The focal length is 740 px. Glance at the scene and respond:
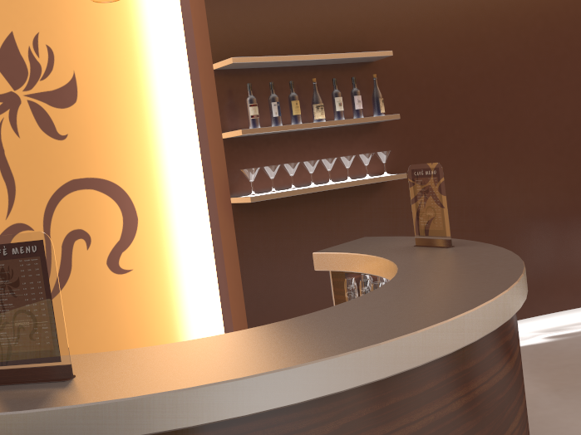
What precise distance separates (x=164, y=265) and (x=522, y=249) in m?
2.80

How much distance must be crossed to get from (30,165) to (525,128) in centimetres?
370

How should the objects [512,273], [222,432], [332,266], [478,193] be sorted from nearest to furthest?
[222,432] < [512,273] < [332,266] < [478,193]

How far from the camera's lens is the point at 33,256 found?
6.73 ft

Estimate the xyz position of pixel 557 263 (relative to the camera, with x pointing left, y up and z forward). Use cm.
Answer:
(-217, -38, 592)

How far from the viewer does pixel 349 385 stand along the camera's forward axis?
6.41ft

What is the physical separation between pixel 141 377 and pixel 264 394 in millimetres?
348

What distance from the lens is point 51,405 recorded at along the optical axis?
1840 mm

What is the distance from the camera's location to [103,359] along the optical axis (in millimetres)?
2239

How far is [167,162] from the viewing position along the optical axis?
5.38 m

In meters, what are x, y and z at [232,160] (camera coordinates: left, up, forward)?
(0.38, 0.37, 4.81)

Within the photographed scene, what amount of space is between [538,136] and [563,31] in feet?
2.88

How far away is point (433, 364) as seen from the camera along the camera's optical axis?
2182 millimetres

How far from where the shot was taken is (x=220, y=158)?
483 cm

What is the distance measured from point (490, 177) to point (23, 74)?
3.47 m

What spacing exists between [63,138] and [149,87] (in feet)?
2.48

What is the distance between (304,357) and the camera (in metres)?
1.96

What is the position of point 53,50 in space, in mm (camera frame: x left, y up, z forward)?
(1536, 1088, 4826)

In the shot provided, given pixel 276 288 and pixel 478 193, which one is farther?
pixel 478 193

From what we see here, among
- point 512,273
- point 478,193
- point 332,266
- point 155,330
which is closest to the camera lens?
point 512,273

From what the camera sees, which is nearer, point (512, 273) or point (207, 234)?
point (512, 273)

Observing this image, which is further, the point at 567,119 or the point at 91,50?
the point at 567,119

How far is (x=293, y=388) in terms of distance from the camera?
1.89 metres
